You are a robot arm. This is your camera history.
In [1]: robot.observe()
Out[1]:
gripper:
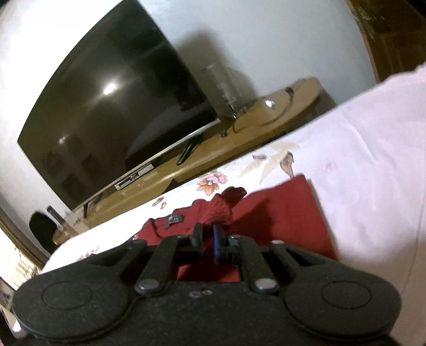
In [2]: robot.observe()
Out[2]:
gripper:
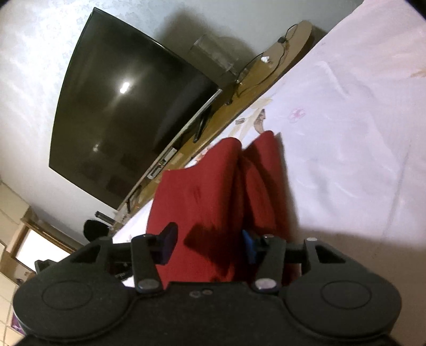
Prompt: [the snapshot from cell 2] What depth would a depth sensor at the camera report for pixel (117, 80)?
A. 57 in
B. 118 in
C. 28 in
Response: C. 28 in

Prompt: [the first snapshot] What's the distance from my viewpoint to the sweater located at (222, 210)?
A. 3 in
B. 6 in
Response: B. 6 in

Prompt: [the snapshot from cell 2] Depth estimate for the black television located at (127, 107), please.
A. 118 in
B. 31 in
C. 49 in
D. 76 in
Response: B. 31 in

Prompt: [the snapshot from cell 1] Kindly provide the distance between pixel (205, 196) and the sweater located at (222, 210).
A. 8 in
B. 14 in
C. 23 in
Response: A. 8 in

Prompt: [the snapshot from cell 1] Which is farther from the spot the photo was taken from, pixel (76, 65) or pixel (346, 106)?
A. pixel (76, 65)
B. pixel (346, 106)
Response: A. pixel (76, 65)

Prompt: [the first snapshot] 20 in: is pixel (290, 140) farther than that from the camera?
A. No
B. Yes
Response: A. No

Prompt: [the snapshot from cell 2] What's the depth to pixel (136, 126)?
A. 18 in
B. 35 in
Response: B. 35 in

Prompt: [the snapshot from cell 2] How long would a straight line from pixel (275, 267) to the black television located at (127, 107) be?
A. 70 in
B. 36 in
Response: B. 36 in

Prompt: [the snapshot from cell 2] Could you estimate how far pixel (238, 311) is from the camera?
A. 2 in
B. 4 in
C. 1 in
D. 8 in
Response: A. 2 in

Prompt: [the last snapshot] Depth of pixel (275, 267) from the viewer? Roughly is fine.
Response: 3 in

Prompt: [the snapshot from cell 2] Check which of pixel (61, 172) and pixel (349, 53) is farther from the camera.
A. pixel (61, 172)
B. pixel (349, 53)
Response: A. pixel (61, 172)

